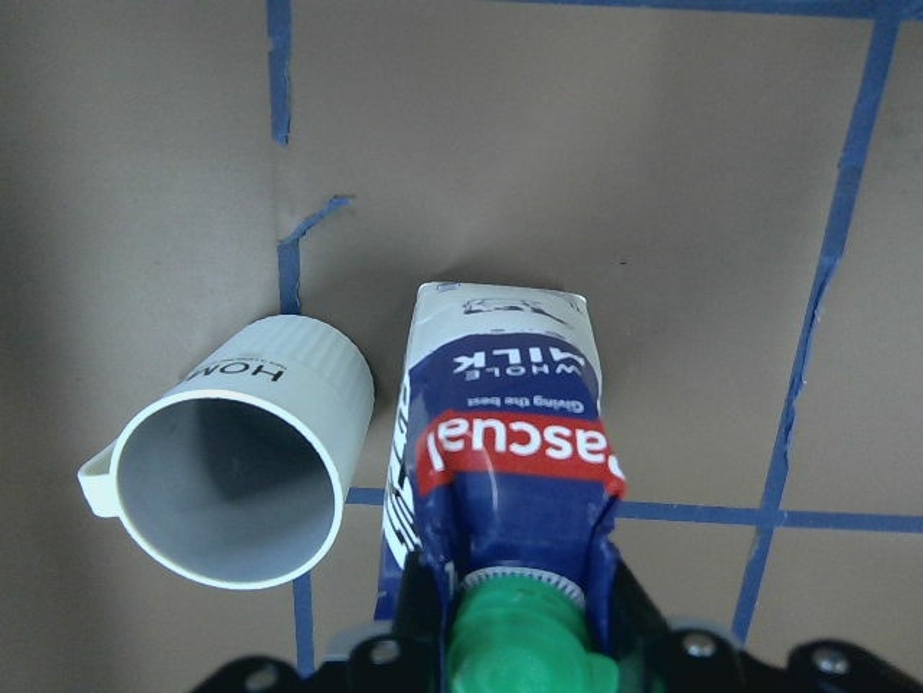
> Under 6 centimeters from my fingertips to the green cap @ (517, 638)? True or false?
True
